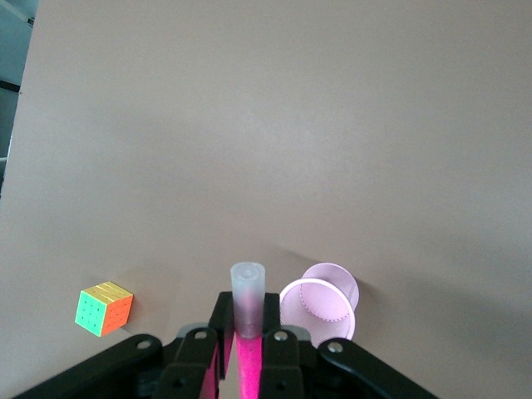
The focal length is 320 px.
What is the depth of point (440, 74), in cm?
38.8
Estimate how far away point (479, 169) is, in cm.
37.7
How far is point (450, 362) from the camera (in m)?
0.398
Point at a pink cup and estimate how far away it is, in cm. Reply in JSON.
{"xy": [318, 302], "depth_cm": 44.8}
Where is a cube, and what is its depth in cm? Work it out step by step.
Pixel: (104, 305)
Opposite edges: (96, 335), (110, 281)
Apparent size = √((110 − 96)² + (335 − 281)²) = 56 px
True size ≈ 9.4 cm
Distance from the camera = focal length × true size ÷ apparent size = 320 × 9.4 ÷ 56 = 53.7 cm
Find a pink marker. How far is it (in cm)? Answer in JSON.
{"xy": [248, 280], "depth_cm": 14.1}
